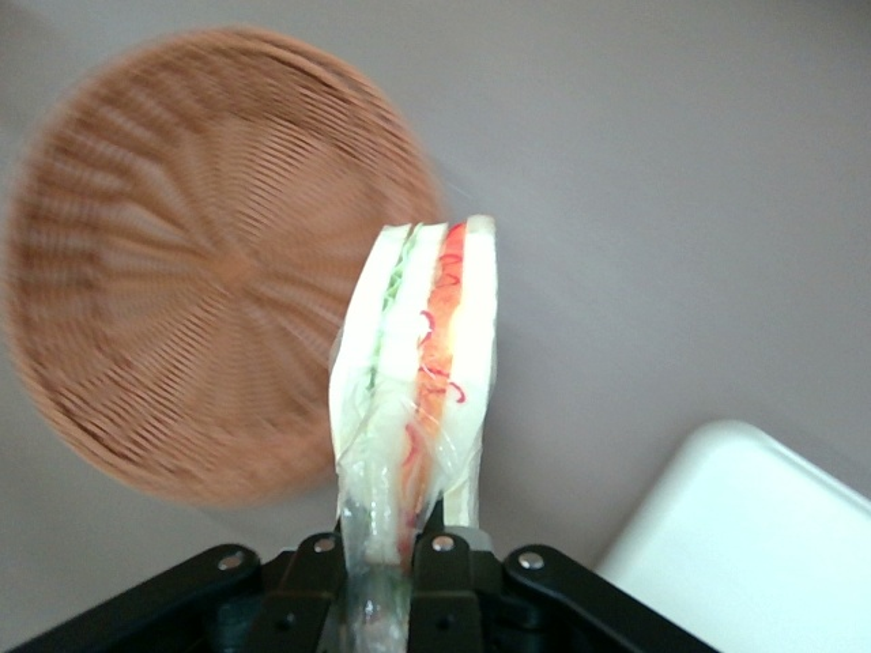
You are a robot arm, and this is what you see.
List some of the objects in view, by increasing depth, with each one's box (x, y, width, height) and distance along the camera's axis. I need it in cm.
- white plastic tray: [599, 422, 272, 231], 33.5 cm
- brown wicker basket: [7, 29, 433, 476], 36.9 cm

